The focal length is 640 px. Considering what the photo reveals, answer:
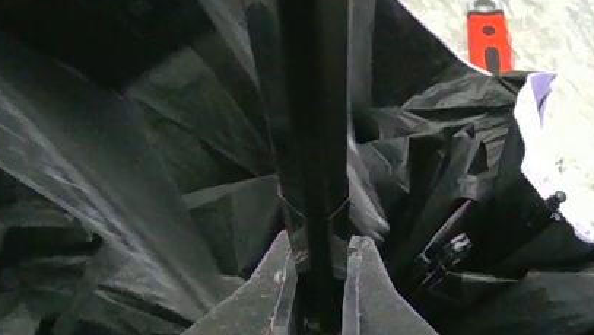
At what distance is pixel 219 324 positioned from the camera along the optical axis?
92 mm

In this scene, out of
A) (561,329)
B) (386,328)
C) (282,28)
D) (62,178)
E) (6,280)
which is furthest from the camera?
(6,280)

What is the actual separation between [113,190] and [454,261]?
137 mm

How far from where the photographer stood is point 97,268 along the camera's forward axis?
0.901 feet

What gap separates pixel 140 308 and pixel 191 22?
135 mm

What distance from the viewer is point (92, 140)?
0.154m

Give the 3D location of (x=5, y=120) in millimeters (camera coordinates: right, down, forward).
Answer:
(-59, -10, 135)

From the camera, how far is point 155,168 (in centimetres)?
17.9

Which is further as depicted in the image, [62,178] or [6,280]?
[6,280]

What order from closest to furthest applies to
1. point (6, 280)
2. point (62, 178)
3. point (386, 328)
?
1. point (386, 328)
2. point (62, 178)
3. point (6, 280)

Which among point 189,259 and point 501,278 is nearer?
point 189,259

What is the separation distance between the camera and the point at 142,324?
26.2cm

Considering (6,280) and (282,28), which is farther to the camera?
(6,280)

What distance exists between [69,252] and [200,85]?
0.097 m

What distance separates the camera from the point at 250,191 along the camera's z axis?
0.270 metres

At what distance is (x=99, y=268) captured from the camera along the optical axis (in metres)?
0.274

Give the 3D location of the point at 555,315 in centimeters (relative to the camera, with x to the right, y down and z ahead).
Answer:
(9.3, 5.3, 21.9)

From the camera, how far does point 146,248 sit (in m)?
0.150

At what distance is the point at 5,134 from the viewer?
5.38 inches

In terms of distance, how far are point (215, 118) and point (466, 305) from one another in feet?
0.481

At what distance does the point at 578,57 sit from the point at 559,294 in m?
0.397

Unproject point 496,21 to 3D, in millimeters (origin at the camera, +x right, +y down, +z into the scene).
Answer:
(186, -136, 574)

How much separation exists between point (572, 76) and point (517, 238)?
0.364 meters
